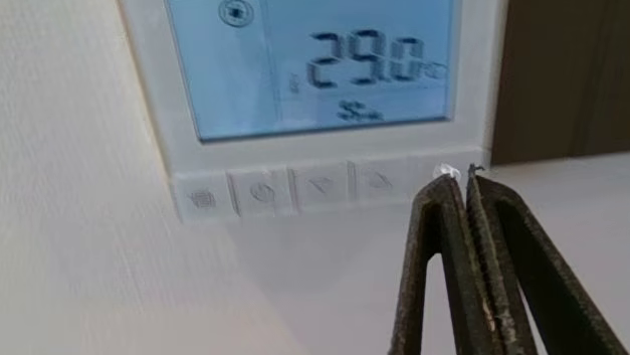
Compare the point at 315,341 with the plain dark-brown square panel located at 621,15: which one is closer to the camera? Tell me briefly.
The plain dark-brown square panel located at 621,15, by the look of it.
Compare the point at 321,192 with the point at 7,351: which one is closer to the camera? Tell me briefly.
The point at 321,192, by the look of it.
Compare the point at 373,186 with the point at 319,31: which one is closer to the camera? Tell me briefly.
The point at 319,31, by the look of it.
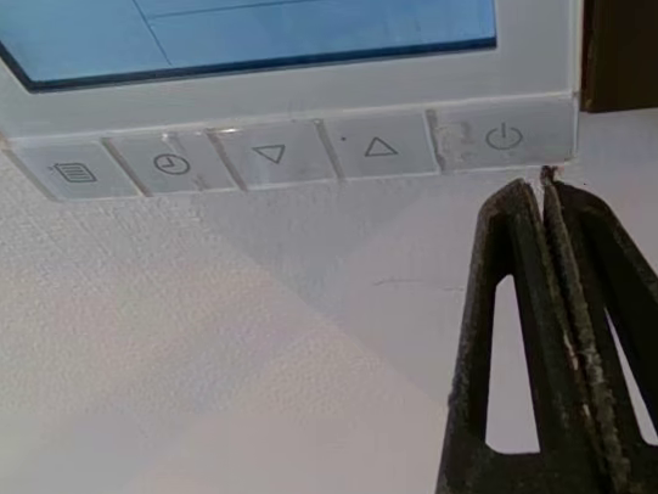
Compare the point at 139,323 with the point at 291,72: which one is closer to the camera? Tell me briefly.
The point at 291,72, by the look of it.
